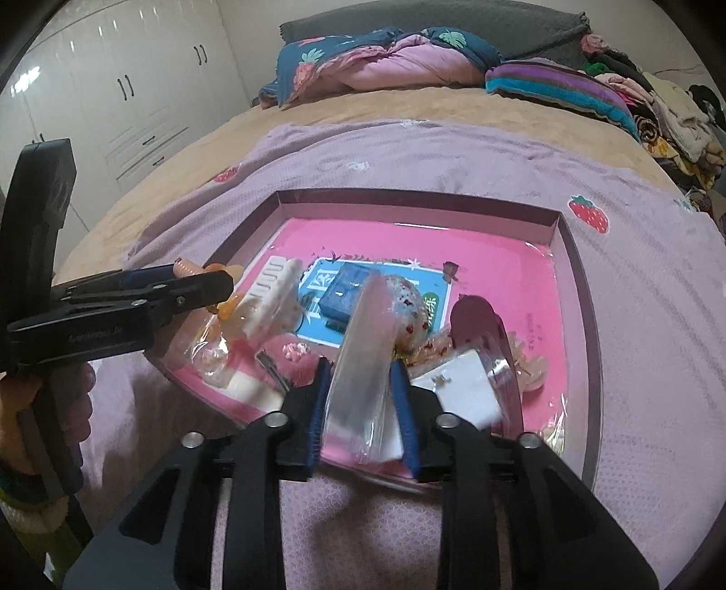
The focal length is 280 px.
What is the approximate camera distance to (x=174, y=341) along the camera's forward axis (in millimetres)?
198

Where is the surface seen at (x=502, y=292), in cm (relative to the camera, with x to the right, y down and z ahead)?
(11.1, -0.4, 19.8)

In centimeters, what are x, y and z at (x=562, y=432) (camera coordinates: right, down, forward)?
(12.2, 8.1, 12.1)

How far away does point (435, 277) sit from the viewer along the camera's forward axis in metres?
0.22

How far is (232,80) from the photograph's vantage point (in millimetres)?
1853

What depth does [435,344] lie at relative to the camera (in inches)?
6.02

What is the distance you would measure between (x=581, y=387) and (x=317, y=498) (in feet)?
0.55

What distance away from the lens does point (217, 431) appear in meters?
0.16

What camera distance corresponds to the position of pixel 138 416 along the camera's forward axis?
17.3 centimetres

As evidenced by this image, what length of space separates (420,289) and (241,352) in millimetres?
147

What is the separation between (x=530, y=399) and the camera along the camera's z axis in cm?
14.1

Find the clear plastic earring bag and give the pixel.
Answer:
[363, 363]

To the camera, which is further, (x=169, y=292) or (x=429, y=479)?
(x=169, y=292)

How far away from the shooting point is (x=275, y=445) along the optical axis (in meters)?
0.07

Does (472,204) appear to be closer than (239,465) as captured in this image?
No

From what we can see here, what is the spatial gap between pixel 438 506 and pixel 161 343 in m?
0.23

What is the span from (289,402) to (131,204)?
1.01 metres

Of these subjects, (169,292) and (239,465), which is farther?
(169,292)
